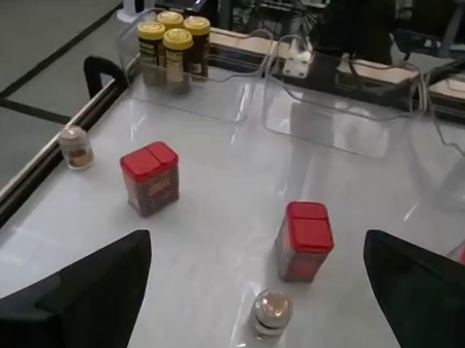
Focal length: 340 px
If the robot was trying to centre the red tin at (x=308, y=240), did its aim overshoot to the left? yes
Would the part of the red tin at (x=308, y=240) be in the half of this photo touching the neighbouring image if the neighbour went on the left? no
